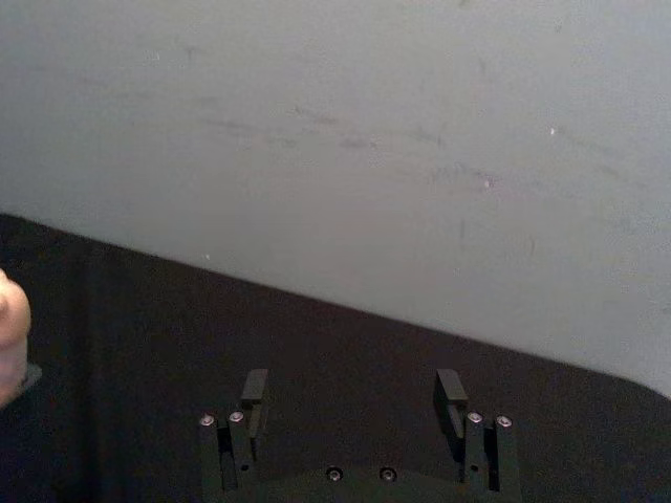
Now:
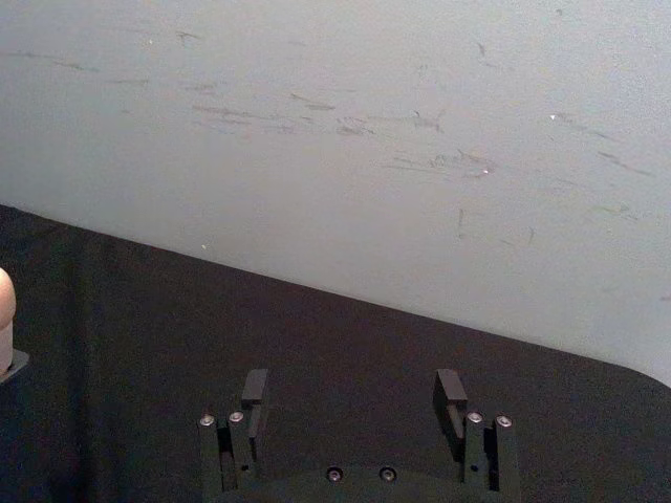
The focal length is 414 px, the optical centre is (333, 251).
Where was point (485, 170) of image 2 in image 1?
[487, 183]
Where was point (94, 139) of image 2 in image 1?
[101, 150]
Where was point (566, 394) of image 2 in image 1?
[567, 405]
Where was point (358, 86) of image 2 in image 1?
[360, 100]
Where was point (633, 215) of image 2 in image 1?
[632, 227]
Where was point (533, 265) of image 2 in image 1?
[533, 276]
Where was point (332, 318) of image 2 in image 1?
[335, 327]
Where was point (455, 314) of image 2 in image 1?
[456, 324]
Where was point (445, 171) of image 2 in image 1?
[446, 183]
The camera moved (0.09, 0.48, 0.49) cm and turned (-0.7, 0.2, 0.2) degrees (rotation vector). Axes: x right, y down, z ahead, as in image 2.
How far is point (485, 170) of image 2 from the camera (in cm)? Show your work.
Same point in image 1: (487, 183)
Lens distortion: small
With the camera's turn undone = (487, 183) rotated by (0.7, -0.2, -0.2) degrees = (485, 177)
Disparity in y = 177 − 170 = 7 px, too small to triangulate
Depth ≈ 34.6 cm
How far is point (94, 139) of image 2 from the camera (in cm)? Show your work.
Same point in image 1: (101, 150)
Lens distortion: small
With the camera's turn undone = (101, 150) rotated by (0.7, -0.2, -0.2) degrees = (98, 145)
Disparity in y = 145 − 139 = 6 px, too small to triangulate
Depth ≈ 42.2 cm
